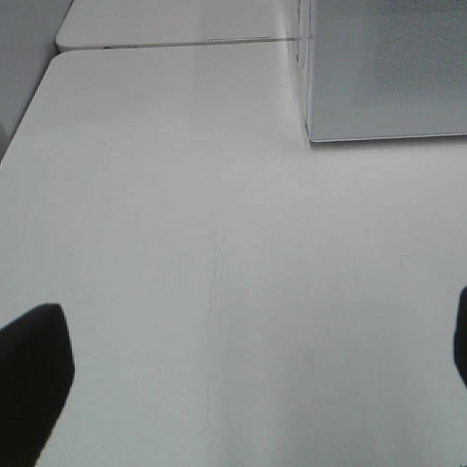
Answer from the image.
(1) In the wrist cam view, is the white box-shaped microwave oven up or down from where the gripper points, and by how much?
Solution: 3.7 cm up
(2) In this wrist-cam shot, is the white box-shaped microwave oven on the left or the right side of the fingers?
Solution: Right
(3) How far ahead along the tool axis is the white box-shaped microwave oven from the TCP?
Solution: 37.9 cm
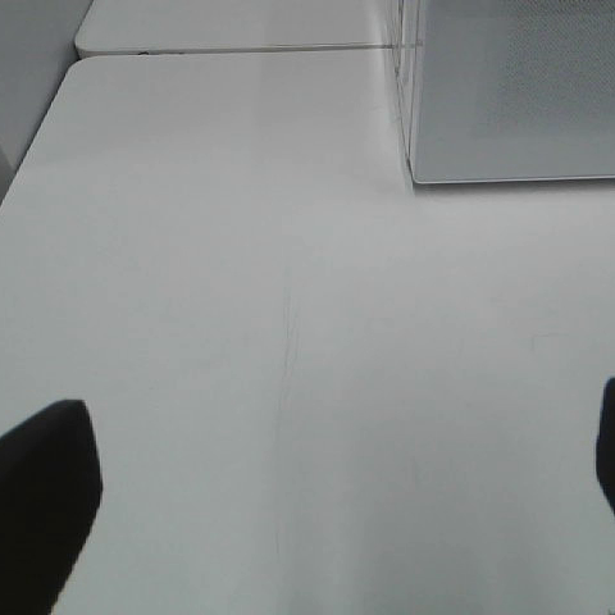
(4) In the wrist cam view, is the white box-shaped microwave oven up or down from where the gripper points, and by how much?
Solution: 3.8 cm up
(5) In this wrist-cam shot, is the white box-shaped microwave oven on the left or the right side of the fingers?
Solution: Right
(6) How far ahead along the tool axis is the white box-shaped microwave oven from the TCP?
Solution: 37.2 cm
